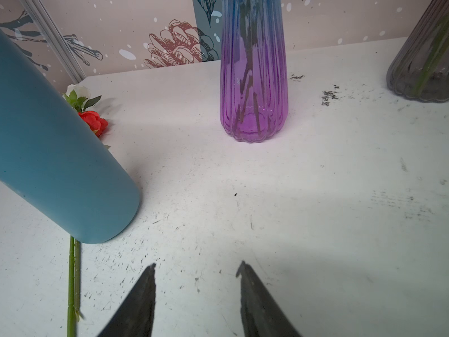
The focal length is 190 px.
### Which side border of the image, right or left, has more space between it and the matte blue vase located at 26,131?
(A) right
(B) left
A

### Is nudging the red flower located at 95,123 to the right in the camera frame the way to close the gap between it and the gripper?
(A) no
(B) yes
B

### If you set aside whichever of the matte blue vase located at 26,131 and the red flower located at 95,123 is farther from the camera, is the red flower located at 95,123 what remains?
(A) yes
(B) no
B

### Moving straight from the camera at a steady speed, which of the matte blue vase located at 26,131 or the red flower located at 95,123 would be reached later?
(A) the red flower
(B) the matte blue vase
A

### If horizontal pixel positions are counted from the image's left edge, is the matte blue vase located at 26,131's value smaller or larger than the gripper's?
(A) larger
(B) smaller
B

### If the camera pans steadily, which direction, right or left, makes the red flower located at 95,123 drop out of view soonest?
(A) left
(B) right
B

